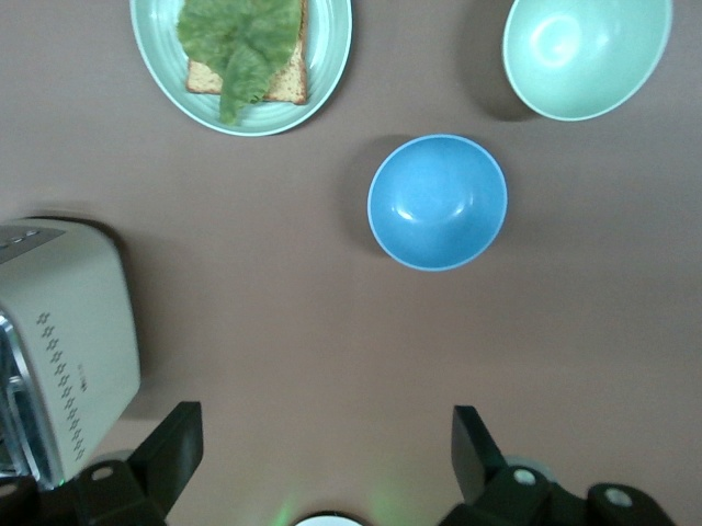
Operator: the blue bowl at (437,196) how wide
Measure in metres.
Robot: I'd estimate 0.135m.
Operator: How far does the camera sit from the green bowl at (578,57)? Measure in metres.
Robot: Maybe 0.399m.
